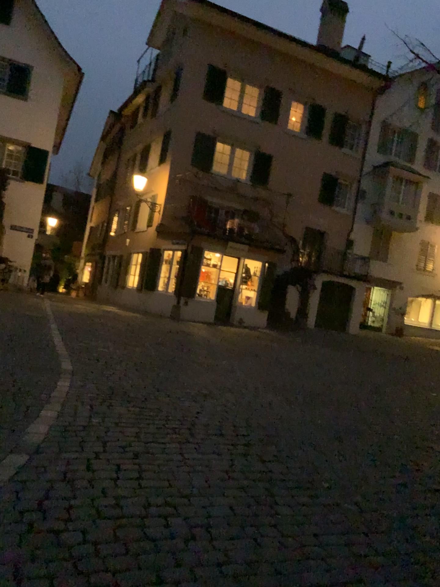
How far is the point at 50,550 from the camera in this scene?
228cm

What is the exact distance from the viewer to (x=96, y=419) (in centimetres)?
423

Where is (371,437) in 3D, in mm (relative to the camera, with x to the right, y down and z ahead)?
(1516, 1503, 4867)

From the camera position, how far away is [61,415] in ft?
13.8

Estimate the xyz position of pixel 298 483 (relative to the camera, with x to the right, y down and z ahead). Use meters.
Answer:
(0.57, 1.42, 3.52)

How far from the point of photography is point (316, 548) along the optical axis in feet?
8.82

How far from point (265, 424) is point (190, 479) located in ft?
5.66

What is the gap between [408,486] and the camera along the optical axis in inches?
148

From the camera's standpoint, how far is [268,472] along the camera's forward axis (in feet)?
12.0

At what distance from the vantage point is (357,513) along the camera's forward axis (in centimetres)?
318

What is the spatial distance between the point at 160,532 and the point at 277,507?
87 cm

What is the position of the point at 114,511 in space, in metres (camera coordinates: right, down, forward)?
(-0.58, 1.24, 2.71)

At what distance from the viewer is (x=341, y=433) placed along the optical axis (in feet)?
16.1

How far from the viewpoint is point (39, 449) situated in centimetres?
341

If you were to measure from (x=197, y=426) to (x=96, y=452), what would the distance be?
3.96 ft
